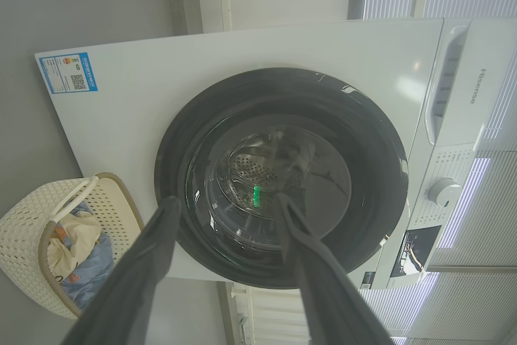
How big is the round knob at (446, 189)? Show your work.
Real size ≈ 5.5 cm
Edge pixels: (437, 204), (453, 179)
Size in the image = √((453 − 437)² + (204 − 179)²) = 30 px
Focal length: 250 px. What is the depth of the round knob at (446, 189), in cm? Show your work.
Depth = focal length × real size ÷ size in the image = 250 × 5.5 ÷ 30 = 45.8 cm
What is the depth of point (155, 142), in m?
0.50
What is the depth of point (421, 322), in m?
2.03
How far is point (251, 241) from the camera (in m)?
0.59
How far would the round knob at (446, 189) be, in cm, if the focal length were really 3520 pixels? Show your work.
Depth = focal length × real size ÷ size in the image = 3520 × 5.5 ÷ 30 = 645.3 cm
